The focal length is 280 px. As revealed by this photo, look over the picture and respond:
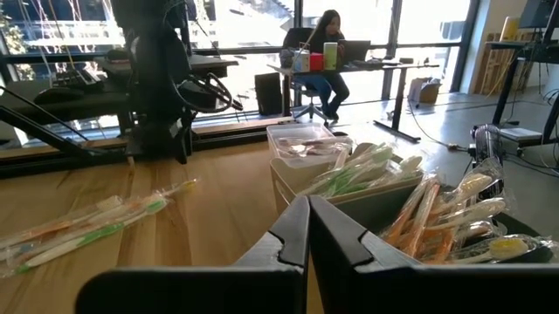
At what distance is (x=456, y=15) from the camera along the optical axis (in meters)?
4.29

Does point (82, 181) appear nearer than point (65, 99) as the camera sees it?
Yes

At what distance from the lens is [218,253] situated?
364 mm

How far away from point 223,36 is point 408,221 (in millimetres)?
3451

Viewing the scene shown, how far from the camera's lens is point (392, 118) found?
3374mm

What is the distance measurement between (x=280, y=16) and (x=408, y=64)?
165.7 centimetres

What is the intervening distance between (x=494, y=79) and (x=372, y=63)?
3.17 metres

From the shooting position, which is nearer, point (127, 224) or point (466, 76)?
point (127, 224)

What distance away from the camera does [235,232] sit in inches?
15.84

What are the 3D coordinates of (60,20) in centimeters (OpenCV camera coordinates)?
(-232.1, -141.4, 289.8)

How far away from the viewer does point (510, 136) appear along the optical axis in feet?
8.65

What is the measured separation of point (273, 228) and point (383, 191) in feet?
0.99

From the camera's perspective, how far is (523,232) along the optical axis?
0.28 meters

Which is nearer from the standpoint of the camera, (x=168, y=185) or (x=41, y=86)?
(x=168, y=185)

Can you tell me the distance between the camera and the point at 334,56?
7.928ft

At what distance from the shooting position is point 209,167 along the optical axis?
598mm

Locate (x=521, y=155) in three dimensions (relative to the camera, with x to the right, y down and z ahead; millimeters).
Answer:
(2214, -14, 2636)

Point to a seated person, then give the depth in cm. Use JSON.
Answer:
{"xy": [324, 33], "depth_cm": 258.2}
